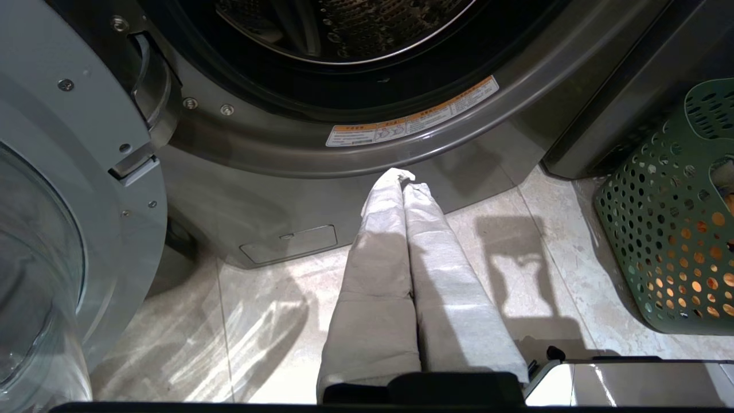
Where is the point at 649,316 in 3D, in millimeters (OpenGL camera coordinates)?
(536, -206, -705)

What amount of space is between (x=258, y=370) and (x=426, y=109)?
55.1 cm

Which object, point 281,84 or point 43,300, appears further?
point 281,84

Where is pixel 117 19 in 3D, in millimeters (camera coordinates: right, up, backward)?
(-190, 144, -286)

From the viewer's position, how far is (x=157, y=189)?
328 mm

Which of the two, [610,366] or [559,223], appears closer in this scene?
[610,366]

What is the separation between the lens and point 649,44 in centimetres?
53.2

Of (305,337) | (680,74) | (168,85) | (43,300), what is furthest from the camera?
(305,337)

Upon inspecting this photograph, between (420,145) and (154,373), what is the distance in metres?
0.634

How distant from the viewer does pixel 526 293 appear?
757 millimetres

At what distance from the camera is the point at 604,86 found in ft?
2.058

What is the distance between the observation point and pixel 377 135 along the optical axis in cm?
51.8

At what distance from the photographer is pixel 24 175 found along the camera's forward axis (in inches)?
9.02

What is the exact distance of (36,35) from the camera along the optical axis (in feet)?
0.661

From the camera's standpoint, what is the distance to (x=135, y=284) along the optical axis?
37.2 centimetres

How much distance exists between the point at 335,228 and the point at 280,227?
0.348ft

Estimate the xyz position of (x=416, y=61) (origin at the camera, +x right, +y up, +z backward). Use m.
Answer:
(0.068, 0.201, -0.517)

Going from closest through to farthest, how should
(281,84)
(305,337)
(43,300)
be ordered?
1. (43,300)
2. (281,84)
3. (305,337)

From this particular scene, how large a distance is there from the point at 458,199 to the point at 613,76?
1.076ft

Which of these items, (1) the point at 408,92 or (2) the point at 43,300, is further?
(1) the point at 408,92

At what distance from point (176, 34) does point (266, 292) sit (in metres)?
0.541

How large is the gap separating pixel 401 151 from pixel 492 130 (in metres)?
0.141

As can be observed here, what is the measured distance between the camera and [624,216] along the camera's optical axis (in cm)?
72.5
